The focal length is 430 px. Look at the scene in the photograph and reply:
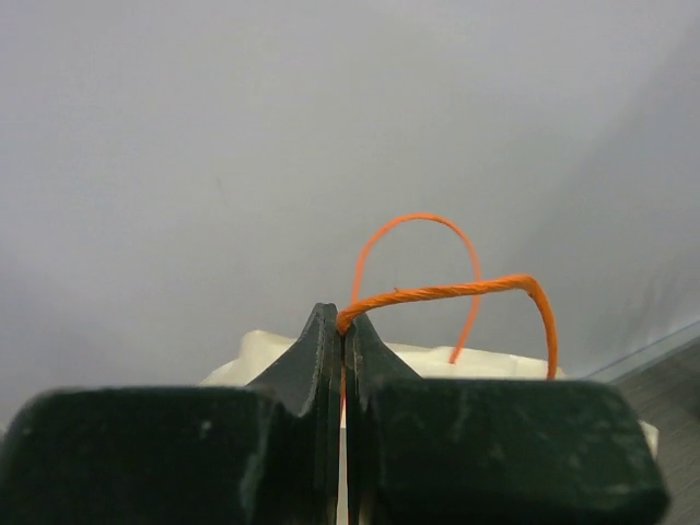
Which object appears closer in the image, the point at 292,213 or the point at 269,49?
the point at 269,49

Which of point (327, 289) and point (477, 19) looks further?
point (327, 289)

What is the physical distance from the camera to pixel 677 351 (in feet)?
2.23

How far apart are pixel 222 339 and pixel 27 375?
6.36 inches

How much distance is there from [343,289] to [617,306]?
1.428 feet

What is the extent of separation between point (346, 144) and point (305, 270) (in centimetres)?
12.2

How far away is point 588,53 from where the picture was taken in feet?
1.33

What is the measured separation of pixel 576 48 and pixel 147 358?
494 mm

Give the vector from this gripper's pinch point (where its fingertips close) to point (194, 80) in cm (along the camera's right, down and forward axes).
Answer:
(-11.0, -15.1, 15.8)

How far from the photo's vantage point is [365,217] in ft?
1.32

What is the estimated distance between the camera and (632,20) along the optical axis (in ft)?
1.33

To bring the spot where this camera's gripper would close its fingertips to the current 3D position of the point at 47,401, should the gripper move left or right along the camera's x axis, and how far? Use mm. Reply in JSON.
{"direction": "left", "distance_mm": 21}

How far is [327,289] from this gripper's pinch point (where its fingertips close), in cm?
27.7

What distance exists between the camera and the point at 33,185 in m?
0.30

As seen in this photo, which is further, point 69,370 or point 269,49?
point 69,370

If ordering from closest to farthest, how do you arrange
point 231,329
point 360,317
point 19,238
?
point 360,317, point 19,238, point 231,329

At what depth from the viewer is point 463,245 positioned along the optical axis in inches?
18.09

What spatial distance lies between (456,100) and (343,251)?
17.0 centimetres

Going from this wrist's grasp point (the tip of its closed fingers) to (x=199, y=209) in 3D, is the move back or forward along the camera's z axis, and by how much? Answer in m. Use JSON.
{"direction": "forward", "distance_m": 0.199}

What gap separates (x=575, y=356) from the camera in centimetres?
63.6

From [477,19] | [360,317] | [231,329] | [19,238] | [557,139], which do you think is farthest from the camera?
[557,139]

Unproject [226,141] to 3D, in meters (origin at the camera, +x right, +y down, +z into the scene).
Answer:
(-0.096, -0.096, 0.332)

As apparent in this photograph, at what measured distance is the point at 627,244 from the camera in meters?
0.56

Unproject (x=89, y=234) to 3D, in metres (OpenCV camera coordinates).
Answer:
(-0.202, -0.023, 0.328)

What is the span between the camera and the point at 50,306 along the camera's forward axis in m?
0.34

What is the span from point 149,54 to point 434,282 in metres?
0.33

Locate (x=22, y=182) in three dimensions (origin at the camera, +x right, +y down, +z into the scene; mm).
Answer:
(-231, -58, 298)
